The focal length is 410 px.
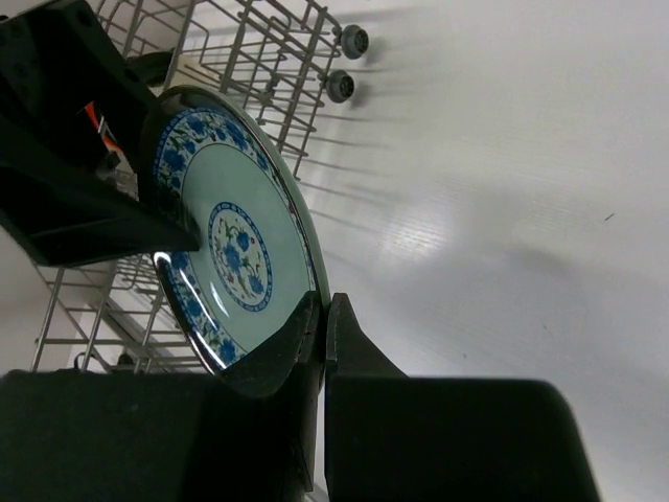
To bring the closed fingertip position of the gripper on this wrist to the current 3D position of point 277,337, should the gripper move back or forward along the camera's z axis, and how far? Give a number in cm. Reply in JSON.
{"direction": "back", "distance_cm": 5.2}

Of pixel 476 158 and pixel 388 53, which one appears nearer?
pixel 476 158

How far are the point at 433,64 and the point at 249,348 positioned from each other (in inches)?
14.05

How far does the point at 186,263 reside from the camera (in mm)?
224

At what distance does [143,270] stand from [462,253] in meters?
0.558

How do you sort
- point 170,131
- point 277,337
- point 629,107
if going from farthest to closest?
point 629,107
point 170,131
point 277,337

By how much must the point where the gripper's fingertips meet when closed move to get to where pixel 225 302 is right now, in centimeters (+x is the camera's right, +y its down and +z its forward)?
(-5.6, 0.9, 6.4)

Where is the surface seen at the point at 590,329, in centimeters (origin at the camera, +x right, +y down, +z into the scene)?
(18.6, 6.2, 30.7)

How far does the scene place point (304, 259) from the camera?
0.153 metres

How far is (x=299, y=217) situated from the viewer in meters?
0.142

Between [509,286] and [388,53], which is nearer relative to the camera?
[509,286]

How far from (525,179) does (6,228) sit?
0.358 m

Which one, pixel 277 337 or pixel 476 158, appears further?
pixel 476 158

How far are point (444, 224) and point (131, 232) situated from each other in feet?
0.907

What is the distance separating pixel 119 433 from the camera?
0.031m

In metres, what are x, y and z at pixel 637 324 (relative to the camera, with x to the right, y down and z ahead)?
(0.210, 0.055, 0.290)

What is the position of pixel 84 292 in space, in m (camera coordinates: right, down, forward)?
(-0.520, 0.088, 0.814)

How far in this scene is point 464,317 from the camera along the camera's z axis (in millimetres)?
366

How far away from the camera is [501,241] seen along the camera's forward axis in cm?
35.6

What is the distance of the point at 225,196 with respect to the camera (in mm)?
183

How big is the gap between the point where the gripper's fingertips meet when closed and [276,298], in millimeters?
38

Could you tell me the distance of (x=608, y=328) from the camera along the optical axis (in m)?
0.300

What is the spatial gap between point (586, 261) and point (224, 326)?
27.2cm

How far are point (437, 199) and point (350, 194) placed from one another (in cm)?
10.7

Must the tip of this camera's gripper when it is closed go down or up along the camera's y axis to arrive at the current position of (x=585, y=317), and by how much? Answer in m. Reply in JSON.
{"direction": "down", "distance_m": 0.034}

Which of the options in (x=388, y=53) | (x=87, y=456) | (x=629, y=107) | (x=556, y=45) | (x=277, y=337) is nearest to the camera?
(x=87, y=456)

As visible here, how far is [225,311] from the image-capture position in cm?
21.4
